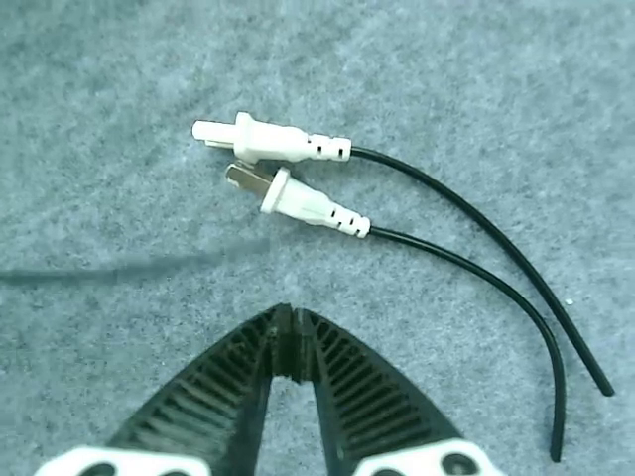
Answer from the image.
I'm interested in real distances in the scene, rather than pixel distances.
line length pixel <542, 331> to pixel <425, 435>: 3.6 inches.
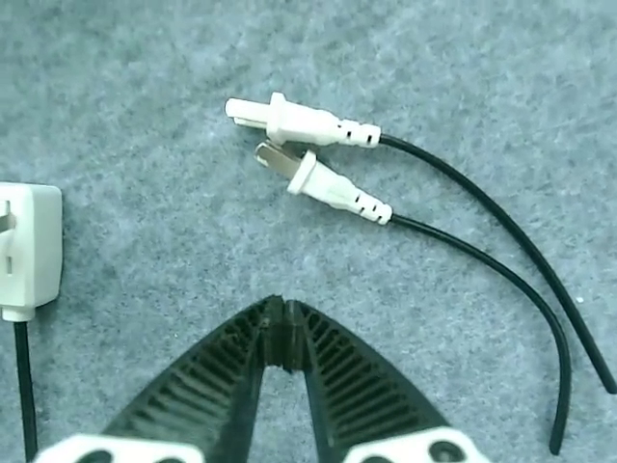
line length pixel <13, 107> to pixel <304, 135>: 4.7 inches.
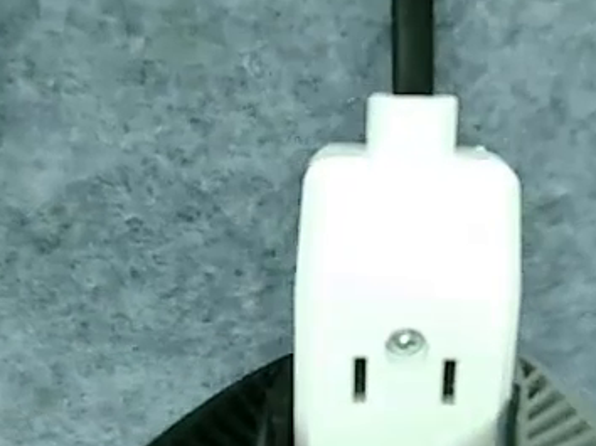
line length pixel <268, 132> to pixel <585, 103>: 1.7 inches.
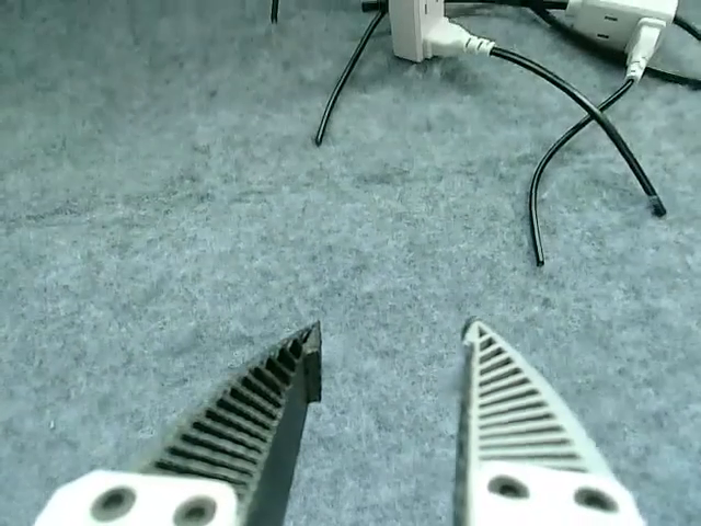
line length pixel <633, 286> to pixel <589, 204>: 1.7 inches.
